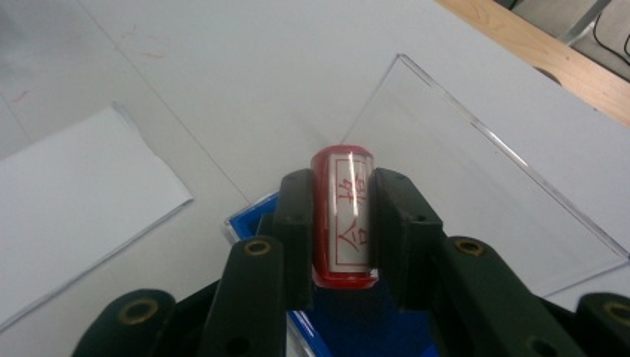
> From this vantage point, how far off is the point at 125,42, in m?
About 0.284 m.
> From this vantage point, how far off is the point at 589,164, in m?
About 0.263 m.
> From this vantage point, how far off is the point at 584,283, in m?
About 0.215 m.
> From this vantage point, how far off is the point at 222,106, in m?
About 0.258 m.
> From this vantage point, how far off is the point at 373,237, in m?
About 0.096 m.
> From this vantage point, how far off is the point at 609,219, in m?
About 0.240 m.
